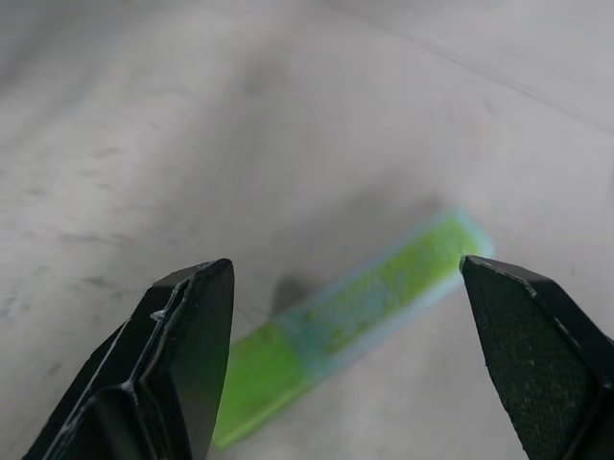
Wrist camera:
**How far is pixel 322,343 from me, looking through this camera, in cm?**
12.0 cm from the camera.

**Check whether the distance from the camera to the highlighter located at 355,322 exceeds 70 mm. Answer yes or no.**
Yes

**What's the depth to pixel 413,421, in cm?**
Maybe 11.5 cm.

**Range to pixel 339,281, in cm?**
The camera is 13.2 cm from pixel 339,281.

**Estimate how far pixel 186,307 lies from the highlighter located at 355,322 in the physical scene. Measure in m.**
Best guess: 0.070 m.

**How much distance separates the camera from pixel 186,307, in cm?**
Approximately 6.9 cm.

